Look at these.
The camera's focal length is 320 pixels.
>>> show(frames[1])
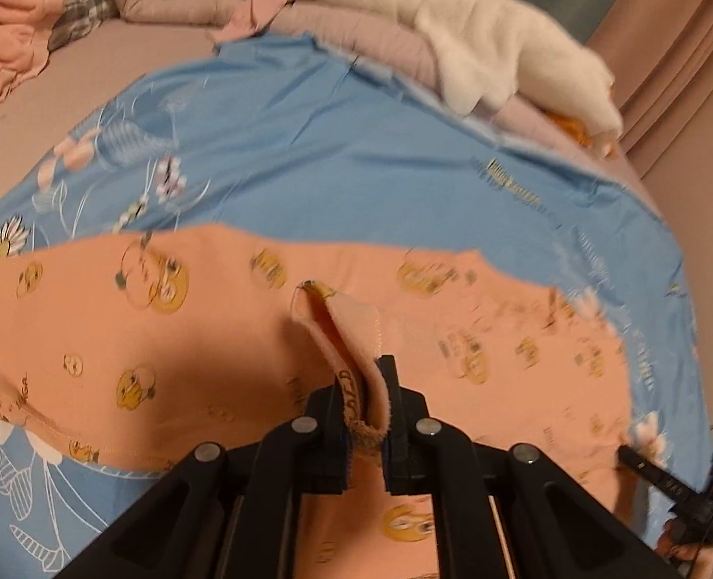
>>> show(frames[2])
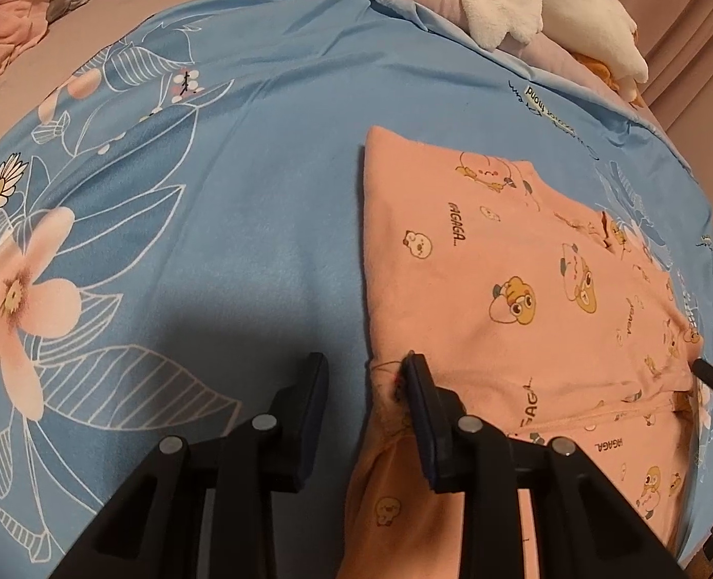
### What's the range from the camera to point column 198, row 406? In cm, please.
around 9.6 cm

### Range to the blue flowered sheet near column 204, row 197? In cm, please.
around 12.9 cm

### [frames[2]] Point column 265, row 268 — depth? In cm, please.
around 12.4 cm

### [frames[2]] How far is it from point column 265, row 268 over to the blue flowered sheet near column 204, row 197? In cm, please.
around 4.8 cm

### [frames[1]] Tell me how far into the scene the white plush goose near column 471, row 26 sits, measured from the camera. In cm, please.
around 36.2 cm

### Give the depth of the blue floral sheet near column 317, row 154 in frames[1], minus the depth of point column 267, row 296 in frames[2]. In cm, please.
12.6 cm

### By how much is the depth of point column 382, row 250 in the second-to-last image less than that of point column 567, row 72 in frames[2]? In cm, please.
9.4 cm

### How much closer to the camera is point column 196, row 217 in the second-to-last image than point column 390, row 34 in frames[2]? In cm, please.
6.9 cm

